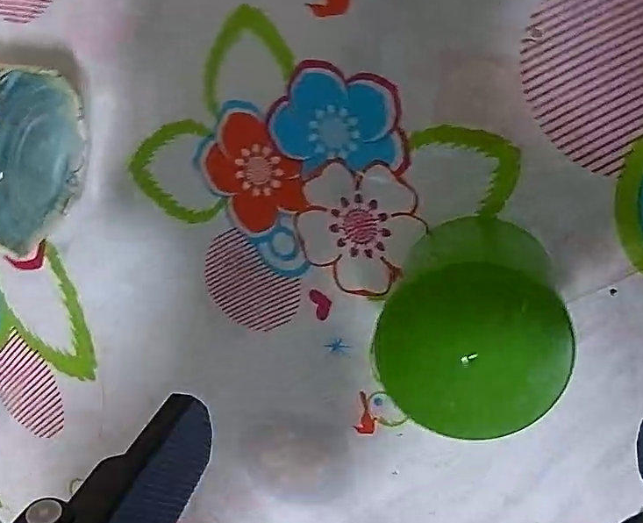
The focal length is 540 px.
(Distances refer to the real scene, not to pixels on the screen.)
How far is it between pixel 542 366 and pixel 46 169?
17.1 cm

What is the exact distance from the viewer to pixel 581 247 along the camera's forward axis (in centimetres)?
15.0

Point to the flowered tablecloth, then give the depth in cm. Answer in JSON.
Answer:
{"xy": [591, 181], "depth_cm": 14.4}

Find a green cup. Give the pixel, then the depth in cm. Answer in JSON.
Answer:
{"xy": [474, 349], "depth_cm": 12.1}

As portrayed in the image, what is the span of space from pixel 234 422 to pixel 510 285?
0.13m

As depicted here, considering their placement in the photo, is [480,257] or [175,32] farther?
[175,32]

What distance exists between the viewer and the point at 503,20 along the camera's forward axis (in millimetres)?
140

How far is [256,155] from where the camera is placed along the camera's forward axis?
173mm

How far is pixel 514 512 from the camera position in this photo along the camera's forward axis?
0.593 ft

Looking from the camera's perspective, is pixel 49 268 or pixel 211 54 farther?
pixel 49 268

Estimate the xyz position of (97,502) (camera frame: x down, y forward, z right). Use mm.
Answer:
(42, 83, -41)

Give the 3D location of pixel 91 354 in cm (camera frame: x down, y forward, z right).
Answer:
(4.0, 22.0, -10.2)

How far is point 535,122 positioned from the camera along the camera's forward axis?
0.14 meters

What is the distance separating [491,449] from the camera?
17.6 centimetres

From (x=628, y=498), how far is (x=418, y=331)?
0.410ft

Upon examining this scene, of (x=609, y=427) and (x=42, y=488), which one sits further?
(x=42, y=488)

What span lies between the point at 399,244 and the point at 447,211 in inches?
0.72

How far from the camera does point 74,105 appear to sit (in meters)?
0.18

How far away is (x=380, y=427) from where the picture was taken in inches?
7.35
